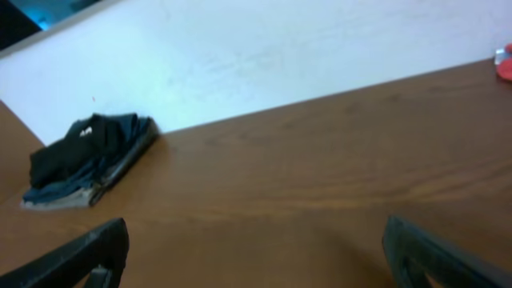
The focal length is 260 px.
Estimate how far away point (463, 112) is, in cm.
42.3
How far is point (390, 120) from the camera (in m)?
0.472
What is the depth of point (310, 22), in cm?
52.8
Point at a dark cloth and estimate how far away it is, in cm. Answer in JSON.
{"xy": [93, 139], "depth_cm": 64.1}
